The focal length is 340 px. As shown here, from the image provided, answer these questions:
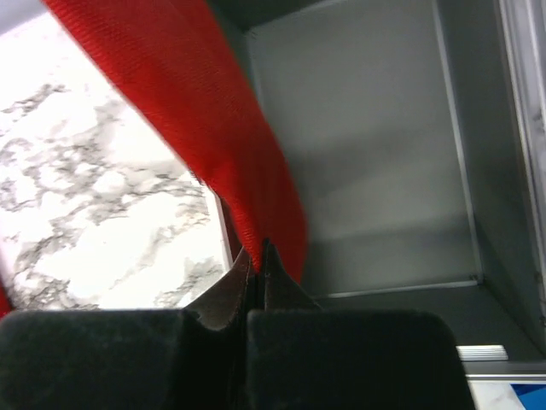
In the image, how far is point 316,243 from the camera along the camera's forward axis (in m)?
0.296

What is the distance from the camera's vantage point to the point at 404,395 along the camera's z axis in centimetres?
2.9

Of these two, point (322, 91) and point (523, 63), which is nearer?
point (523, 63)

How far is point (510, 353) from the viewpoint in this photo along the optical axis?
167 mm

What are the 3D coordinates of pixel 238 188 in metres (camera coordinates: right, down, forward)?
(-0.014, -0.007, 0.126)

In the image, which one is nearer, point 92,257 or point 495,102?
point 495,102

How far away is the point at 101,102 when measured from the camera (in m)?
0.347

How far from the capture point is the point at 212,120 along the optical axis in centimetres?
12.4

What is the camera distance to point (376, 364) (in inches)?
1.21

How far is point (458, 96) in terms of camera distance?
0.243m

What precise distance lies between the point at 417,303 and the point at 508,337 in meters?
0.077

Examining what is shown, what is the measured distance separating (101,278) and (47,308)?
3.98 inches

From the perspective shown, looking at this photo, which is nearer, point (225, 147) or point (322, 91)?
point (225, 147)

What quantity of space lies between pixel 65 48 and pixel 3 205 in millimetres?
210

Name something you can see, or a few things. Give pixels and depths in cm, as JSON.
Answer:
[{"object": "red pouch", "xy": [213, 111], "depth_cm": 12.7}]

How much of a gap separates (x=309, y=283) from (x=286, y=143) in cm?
12.7

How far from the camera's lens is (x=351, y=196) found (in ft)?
0.926

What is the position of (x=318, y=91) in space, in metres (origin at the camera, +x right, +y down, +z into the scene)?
(0.036, -0.096, 0.280)
